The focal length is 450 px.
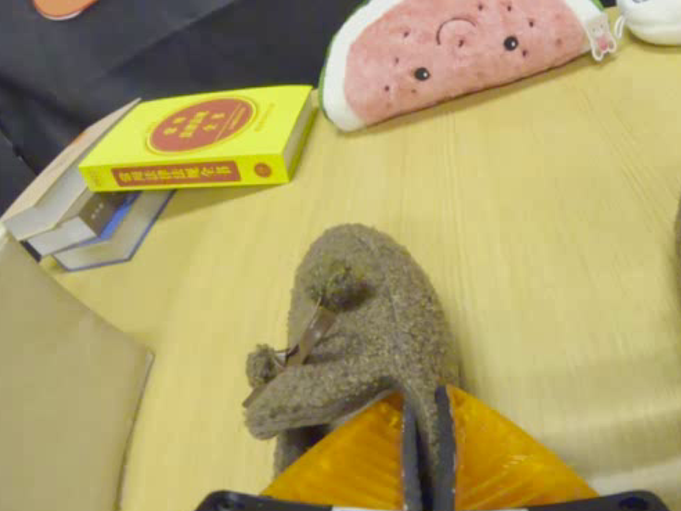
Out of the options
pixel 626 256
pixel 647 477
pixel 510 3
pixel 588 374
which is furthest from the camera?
pixel 510 3

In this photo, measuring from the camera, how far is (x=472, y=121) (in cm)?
40.4

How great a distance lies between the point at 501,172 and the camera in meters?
0.33

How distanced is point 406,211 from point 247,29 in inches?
22.50

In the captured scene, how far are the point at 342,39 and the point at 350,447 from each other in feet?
1.40

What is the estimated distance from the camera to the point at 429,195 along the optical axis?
340mm

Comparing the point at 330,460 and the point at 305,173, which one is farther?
the point at 305,173

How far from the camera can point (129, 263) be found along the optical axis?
0.46 metres

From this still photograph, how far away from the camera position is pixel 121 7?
656 mm

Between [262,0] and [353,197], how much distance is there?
516mm

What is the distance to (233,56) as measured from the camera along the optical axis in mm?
716

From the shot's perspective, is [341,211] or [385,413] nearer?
[385,413]

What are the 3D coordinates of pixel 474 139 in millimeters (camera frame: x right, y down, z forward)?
(118, -120, 376)

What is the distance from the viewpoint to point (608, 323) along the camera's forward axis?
19.6 centimetres

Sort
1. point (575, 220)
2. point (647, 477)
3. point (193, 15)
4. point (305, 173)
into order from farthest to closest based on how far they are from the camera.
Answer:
point (193, 15)
point (305, 173)
point (575, 220)
point (647, 477)

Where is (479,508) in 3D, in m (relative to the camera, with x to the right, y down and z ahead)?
(0.026, 0.068, 0.082)

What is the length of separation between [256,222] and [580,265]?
288mm

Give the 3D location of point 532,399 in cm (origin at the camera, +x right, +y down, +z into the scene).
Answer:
(8.5, 8.1, 18.7)

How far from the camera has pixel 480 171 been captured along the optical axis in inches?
13.28

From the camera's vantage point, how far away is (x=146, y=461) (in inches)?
9.82

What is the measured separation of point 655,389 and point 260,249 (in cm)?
31.1

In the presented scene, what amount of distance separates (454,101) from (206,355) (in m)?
0.38

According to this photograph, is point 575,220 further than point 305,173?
No
